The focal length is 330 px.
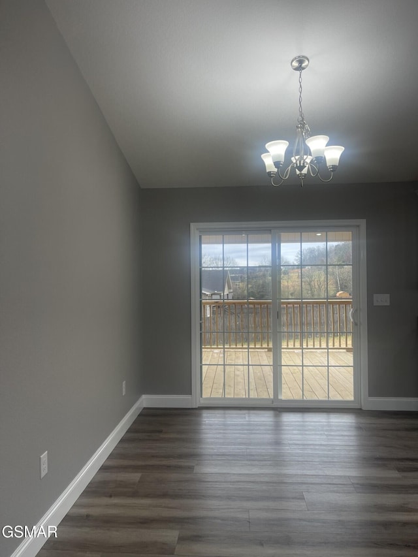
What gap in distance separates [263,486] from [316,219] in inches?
107

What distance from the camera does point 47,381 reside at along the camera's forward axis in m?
1.87

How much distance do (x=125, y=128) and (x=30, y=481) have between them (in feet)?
8.84

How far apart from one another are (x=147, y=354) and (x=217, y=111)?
2.65 metres

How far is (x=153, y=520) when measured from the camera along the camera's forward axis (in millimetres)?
1948

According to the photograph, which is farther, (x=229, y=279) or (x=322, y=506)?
(x=229, y=279)

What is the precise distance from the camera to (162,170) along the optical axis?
11.7ft

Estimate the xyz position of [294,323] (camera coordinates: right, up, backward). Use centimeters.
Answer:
(99, -52, -384)

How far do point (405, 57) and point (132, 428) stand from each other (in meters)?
3.76

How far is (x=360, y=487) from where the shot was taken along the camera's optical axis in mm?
2248

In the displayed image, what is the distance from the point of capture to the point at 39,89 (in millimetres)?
1825

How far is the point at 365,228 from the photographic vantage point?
374cm

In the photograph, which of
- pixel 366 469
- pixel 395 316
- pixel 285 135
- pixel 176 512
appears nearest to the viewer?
pixel 176 512

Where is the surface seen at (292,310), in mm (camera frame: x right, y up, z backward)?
(974, -372, -3854)

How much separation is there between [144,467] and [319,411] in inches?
80.8

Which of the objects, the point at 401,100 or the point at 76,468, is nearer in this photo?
the point at 76,468

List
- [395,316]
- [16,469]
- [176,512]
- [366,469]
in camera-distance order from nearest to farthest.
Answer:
1. [16,469]
2. [176,512]
3. [366,469]
4. [395,316]

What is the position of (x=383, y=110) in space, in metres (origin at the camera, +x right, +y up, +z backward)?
(1.43, 1.38, -2.72)

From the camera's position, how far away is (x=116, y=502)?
2113 millimetres

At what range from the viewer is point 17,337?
160 cm

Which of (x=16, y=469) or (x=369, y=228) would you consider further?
(x=369, y=228)

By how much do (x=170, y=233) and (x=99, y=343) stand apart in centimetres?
168

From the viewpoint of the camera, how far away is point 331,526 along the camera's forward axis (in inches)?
74.2
